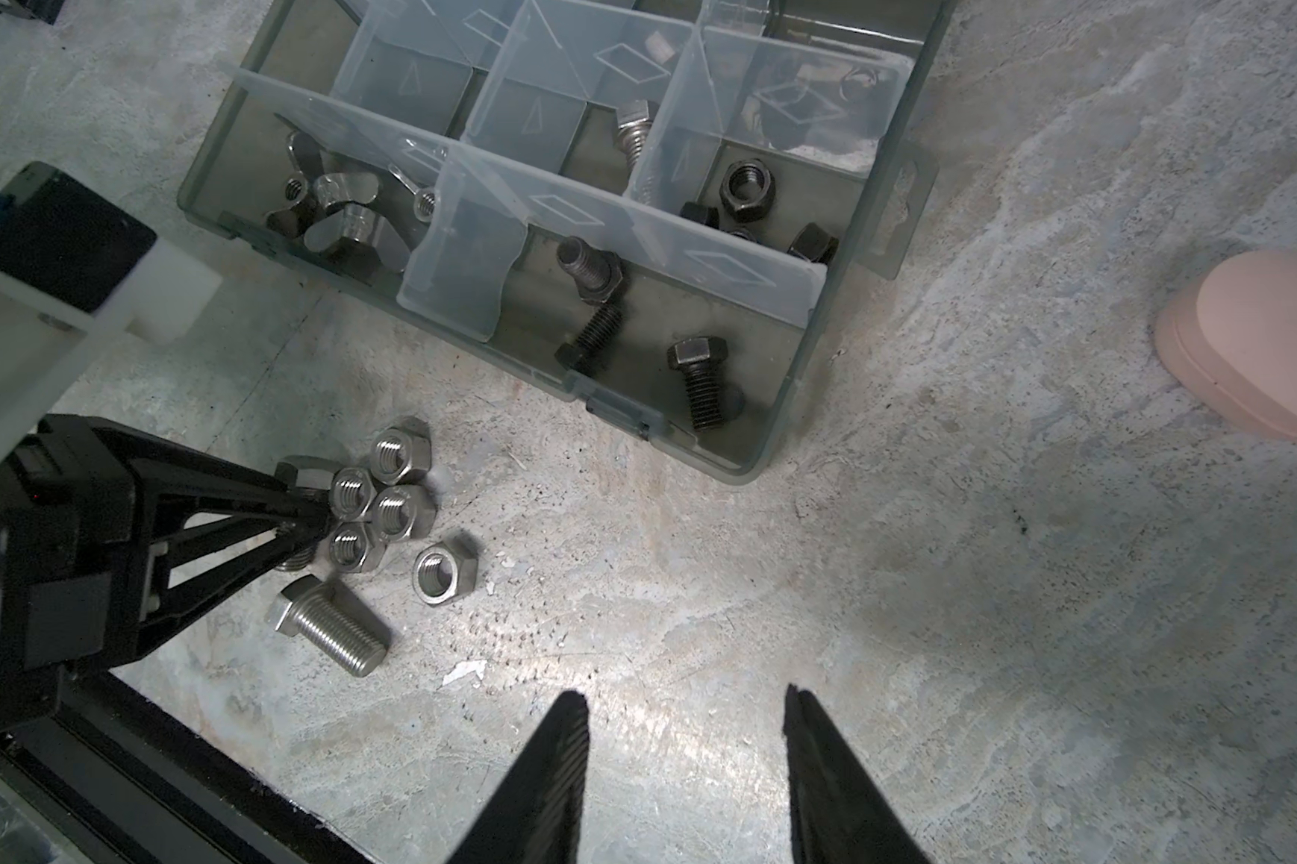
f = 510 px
### If the robot picked up the silver nut located at (404, 510) and carried it over to the black nut located at (813, 243), would it move up or down in the image?
Up

### Quick one: in the image, is the silver nut located at (404, 510) right of the black nut located at (813, 243) or left of it?
Left

### is a 2 inches opening between the fingers wide enough for the silver nut located at (404, 510)? Answer yes or no.
Yes

